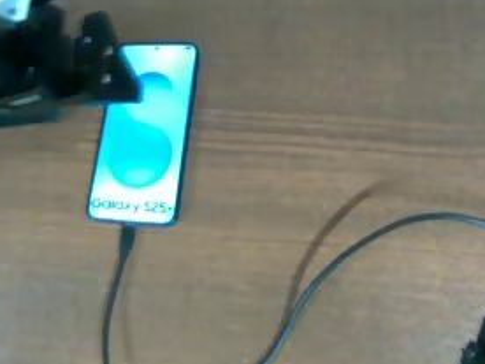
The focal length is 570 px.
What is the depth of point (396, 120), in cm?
44.6
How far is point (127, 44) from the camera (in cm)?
51.7
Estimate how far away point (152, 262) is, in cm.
44.2
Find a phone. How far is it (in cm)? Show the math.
Position in the image: (143, 145)
Edges: (130, 224), (155, 45)
Size in pixels = √((155 − 130)² + (224 − 45)²) = 181 px
Real size ≈ 15.7 cm
Distance from the camera = focal length × real size ÷ size in pixels = 570 × 15.7 ÷ 181 = 49.4 cm
